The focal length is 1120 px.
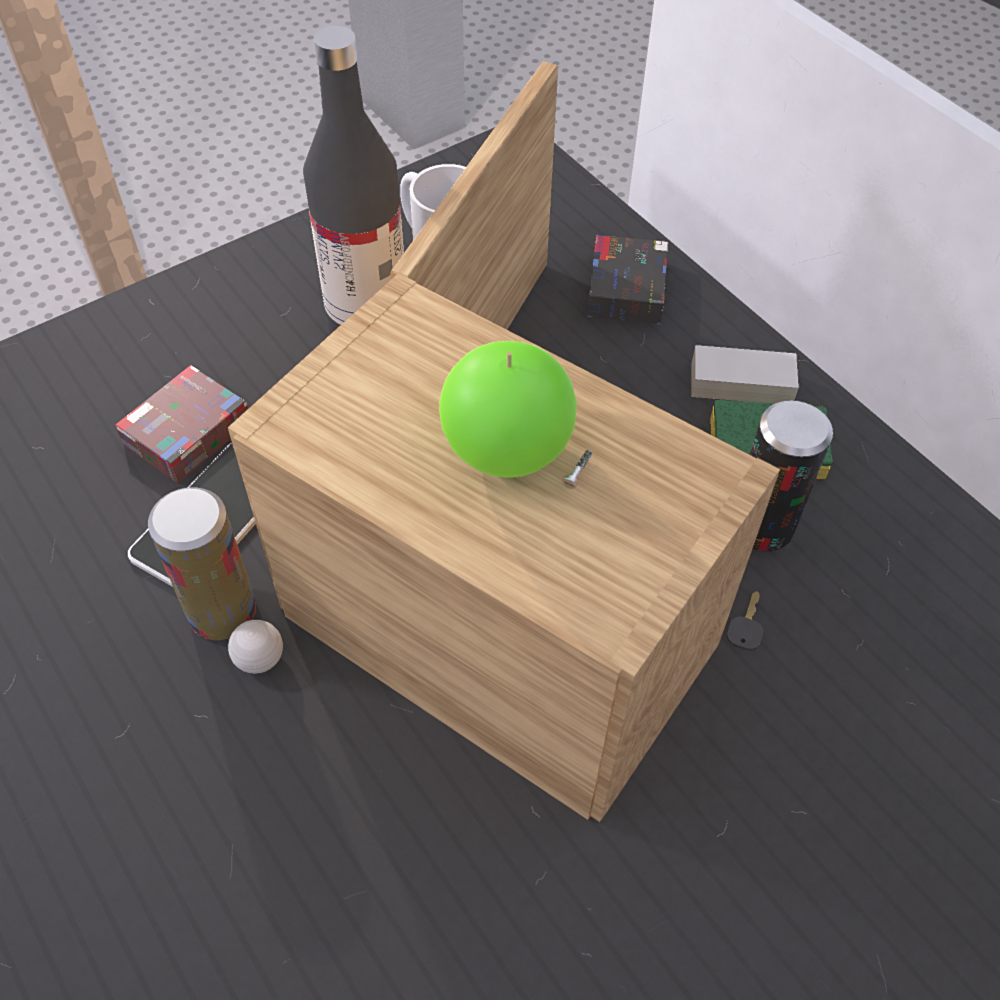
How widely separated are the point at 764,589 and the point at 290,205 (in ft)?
6.363

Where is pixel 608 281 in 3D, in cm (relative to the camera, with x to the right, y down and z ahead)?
(10.3, -20.7, 106.0)

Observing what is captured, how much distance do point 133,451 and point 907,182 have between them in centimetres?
77.6

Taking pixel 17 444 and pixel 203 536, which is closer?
pixel 203 536

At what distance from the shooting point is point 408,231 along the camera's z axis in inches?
44.91

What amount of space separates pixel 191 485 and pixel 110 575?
0.327ft

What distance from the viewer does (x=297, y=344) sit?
3.436ft

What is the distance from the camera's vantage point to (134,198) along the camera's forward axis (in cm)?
255.9

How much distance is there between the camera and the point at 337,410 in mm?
710

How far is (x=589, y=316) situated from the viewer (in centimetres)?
107.1

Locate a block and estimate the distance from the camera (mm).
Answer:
(744, 375), 998 mm

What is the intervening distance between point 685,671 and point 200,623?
0.360 meters

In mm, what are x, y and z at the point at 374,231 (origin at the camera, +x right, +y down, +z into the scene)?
(-103, -220, 919)

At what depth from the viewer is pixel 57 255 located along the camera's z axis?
2446 mm

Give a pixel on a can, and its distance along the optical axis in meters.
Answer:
(202, 561), 0.773 meters

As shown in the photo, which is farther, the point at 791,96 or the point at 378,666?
the point at 791,96

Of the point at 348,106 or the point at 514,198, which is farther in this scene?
the point at 514,198

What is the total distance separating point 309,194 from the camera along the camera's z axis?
0.905 m

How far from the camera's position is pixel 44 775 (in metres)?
0.799
